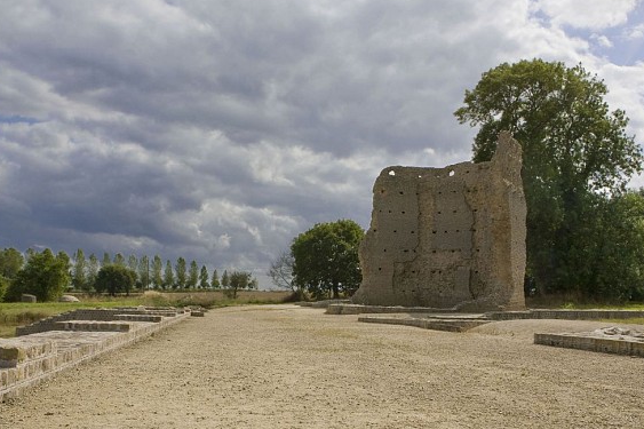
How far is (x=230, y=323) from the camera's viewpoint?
16676 millimetres

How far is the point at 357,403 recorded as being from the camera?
5423mm

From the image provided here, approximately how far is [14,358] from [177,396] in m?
1.60

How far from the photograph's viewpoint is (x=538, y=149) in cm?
3042

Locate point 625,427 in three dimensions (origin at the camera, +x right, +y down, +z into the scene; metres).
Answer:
(2.34, 1.64, 4.74)

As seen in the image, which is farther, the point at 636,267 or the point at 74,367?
the point at 636,267

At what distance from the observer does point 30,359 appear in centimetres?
601

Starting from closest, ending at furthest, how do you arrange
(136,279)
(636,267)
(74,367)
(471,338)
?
(74,367) < (471,338) < (636,267) < (136,279)

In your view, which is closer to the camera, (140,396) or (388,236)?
(140,396)

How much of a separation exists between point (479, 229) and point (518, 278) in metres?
2.46

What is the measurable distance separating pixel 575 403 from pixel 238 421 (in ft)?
10.2

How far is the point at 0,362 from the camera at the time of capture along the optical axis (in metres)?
5.67

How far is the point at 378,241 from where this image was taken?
2689cm

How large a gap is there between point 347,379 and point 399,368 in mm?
1153

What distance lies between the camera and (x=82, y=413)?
15.9 feet

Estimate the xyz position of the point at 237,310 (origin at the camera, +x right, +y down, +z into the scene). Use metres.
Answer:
(-3.71, 4.22, 26.68)

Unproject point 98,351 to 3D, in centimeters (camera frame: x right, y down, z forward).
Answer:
(-314, 193, 849)

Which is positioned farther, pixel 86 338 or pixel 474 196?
pixel 474 196

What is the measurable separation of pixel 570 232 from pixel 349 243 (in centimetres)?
1885

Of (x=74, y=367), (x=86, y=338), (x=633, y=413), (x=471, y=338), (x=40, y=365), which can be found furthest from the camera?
(x=471, y=338)

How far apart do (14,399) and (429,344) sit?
23.5 feet

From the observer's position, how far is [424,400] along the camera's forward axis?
562cm

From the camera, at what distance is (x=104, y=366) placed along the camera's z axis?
25.0 feet
